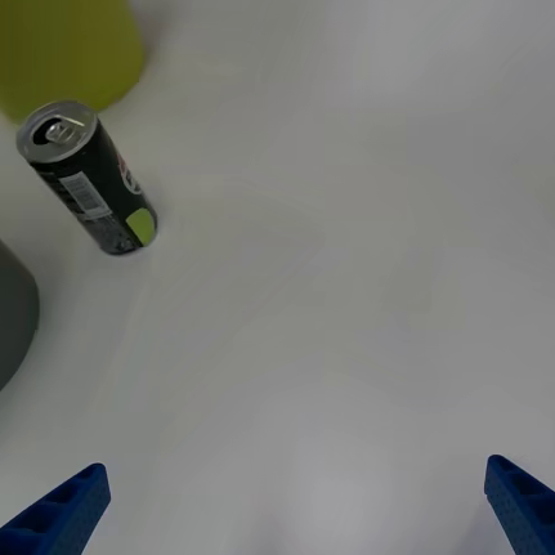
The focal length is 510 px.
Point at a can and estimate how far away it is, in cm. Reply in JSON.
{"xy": [89, 178], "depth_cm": 31.7}
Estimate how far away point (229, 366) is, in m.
0.337
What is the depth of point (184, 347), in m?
0.348
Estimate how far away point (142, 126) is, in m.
0.450
